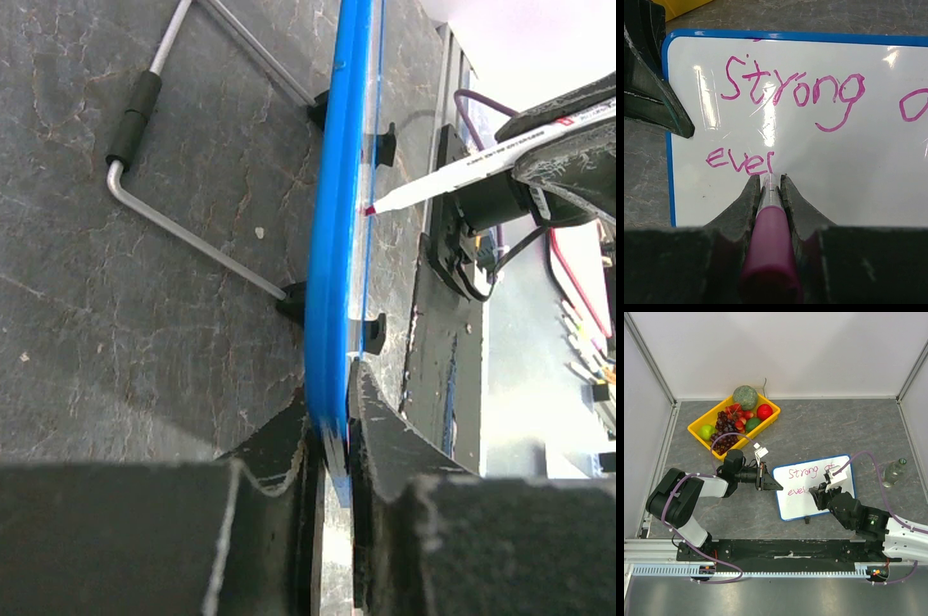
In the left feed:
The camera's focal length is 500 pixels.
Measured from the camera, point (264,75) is 31 cm away.
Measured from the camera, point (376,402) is 13 cm away.
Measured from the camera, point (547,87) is 72 cm away.
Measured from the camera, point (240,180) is 28 cm away.
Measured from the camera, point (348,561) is 27 cm away.
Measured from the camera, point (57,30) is 21 cm away.
